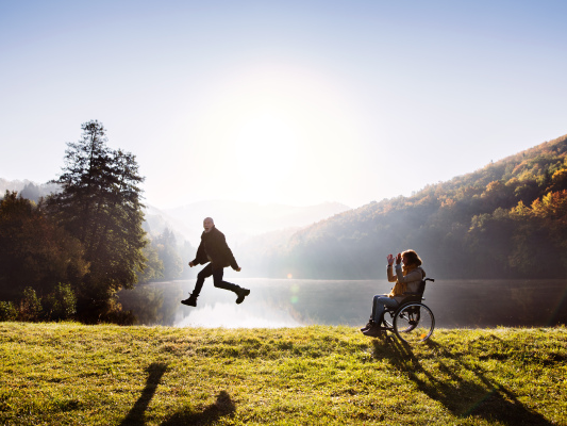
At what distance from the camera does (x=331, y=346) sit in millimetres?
8173

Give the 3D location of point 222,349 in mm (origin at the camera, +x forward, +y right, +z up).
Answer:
(8032, -1615, -3625)

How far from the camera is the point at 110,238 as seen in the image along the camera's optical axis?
32.5 m

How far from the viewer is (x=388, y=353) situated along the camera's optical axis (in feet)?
24.5

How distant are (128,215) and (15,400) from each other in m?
31.3

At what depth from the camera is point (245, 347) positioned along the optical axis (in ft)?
27.0

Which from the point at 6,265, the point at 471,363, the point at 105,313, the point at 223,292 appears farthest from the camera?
the point at 223,292

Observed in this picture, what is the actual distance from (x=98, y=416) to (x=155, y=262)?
7558cm

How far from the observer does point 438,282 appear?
6601 cm

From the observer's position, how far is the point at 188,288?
219ft

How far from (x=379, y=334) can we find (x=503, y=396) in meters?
3.28

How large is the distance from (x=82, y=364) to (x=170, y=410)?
3447 millimetres

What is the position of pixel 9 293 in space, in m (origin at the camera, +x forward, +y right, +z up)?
(28.54, -26.11, -7.64)

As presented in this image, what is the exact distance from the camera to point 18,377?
599cm

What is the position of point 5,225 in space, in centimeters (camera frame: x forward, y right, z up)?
(3288, -3043, -135)

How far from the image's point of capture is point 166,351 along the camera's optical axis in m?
7.85

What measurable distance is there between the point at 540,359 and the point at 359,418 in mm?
5049

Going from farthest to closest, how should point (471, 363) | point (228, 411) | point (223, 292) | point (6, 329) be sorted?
1. point (223, 292)
2. point (6, 329)
3. point (471, 363)
4. point (228, 411)

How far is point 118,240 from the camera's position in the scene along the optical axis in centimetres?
3261

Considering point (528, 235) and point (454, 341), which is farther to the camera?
point (528, 235)

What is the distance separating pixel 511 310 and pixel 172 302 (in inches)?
1422

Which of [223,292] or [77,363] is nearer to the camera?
[77,363]

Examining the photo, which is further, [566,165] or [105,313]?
[566,165]
